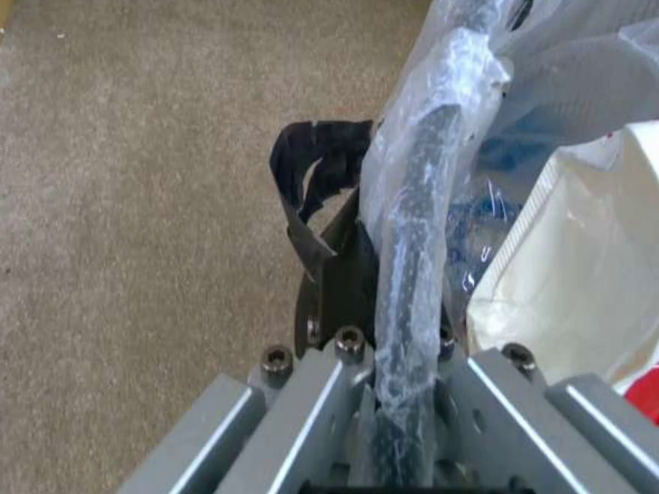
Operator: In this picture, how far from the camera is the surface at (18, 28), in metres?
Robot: around 0.507 metres
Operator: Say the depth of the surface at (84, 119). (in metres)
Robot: around 0.475 metres
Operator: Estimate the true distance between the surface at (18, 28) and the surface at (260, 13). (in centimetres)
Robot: around 33.3 centimetres
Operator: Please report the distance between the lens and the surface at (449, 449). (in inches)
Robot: around 3.7 inches
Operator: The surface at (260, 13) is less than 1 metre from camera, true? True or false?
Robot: true
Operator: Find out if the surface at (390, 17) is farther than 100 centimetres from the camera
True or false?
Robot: false
